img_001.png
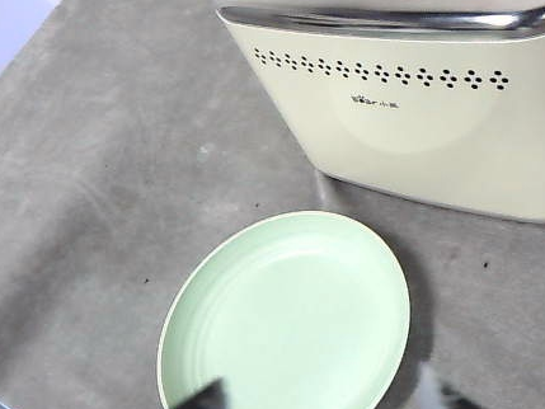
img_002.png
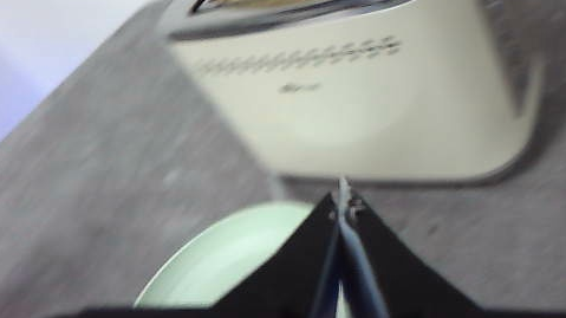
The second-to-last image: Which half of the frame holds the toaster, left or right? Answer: Right.
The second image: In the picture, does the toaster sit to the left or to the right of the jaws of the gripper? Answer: Right.
